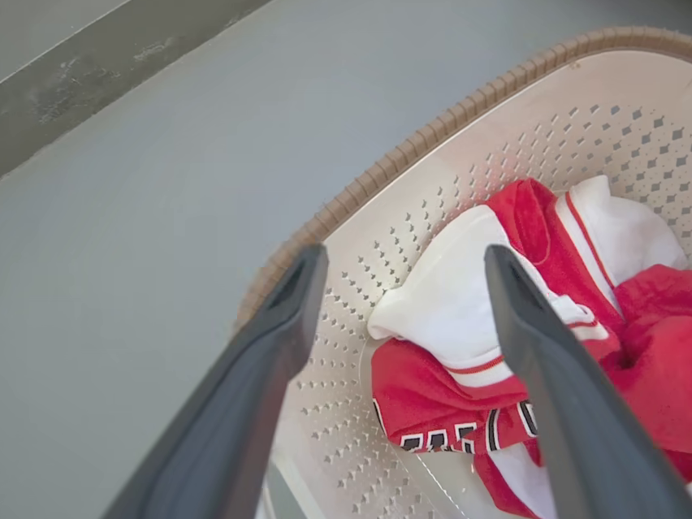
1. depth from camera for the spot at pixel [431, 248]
Roughly 9.7 in.
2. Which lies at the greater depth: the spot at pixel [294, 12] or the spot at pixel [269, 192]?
The spot at pixel [294, 12].
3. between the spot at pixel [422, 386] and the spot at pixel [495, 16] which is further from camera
The spot at pixel [495, 16].
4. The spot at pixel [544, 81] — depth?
Roughly 7.5 in.
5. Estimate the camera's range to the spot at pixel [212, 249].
Roughly 13.4 in.
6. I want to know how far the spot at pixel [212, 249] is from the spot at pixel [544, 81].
Roughly 10.7 in.
